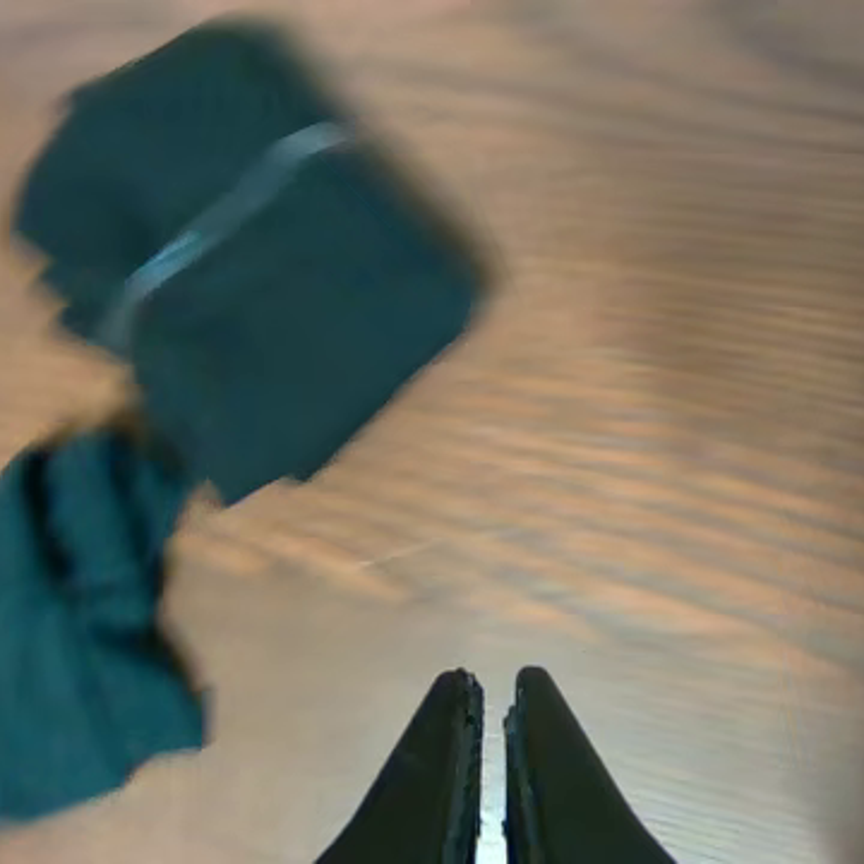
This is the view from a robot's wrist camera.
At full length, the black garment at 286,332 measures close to 17.6 cm.
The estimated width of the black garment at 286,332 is 12.1 cm.
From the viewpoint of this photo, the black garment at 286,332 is 28.6 cm away.
